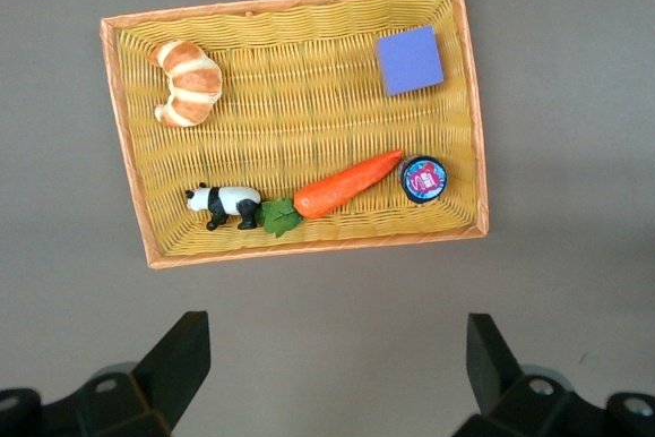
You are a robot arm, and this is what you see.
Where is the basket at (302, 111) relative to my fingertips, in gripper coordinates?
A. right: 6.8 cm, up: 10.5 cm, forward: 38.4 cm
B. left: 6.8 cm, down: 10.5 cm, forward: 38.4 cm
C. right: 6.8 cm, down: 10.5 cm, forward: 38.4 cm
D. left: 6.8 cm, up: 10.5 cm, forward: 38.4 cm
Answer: D. left: 6.8 cm, up: 10.5 cm, forward: 38.4 cm
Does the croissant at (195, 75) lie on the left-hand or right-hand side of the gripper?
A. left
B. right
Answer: A. left
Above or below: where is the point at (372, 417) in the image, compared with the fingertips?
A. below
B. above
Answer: A. below
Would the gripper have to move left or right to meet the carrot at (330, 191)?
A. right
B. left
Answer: B. left
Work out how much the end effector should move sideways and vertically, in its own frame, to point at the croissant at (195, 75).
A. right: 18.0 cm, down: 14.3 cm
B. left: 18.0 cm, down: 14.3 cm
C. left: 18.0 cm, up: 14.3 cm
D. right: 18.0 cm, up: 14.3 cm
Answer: C. left: 18.0 cm, up: 14.3 cm
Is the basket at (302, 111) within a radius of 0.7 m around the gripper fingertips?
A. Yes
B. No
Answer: A. Yes
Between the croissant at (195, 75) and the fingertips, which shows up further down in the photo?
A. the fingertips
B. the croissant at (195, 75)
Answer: A. the fingertips
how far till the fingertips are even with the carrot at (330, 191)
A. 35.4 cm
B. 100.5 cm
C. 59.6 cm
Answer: A. 35.4 cm
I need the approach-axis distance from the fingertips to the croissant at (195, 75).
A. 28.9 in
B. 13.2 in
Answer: B. 13.2 in
